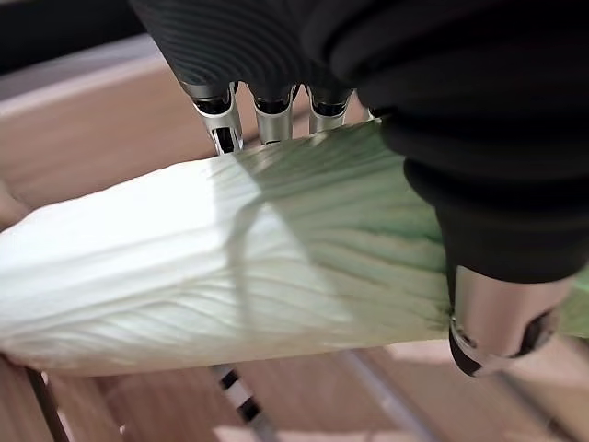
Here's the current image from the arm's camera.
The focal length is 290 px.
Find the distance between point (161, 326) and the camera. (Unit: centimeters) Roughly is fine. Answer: Looks like 10 cm.
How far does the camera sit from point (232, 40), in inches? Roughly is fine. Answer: The depth is 3 in.
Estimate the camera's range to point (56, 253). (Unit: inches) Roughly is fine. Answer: Approximately 4 in.
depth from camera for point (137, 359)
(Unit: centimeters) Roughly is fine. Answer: Depth: 11 cm.
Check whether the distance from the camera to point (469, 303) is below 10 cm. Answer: Yes
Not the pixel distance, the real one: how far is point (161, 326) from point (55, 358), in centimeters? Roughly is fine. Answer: Around 4 cm, point to point.
